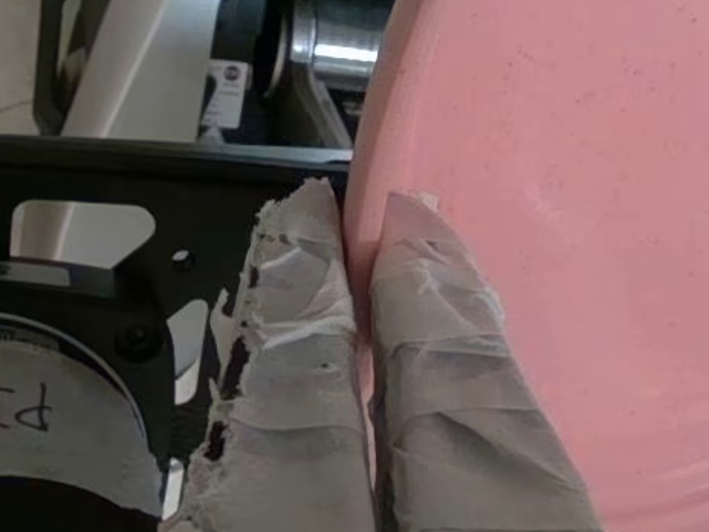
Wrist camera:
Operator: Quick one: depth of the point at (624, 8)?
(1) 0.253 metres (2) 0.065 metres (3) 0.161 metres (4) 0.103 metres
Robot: 3
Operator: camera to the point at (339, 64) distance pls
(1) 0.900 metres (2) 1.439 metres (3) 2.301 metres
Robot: 1
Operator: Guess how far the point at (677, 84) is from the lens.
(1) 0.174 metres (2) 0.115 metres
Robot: 1
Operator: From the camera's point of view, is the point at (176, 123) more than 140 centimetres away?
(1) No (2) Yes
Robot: 1
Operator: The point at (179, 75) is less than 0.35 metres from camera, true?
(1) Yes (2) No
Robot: 2
